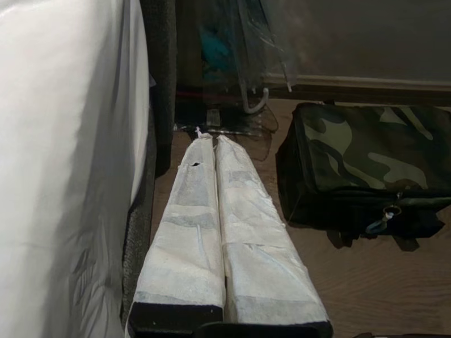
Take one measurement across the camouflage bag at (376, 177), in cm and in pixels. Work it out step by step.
Physical size ≈ 26.3 cm
Edges: (375, 234), (379, 106)
Size in the image = sqrt((379 - 375)^2 + (234 - 106)^2) = 128 px
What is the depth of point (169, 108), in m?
0.669
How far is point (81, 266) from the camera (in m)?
0.253
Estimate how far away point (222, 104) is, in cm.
95.0
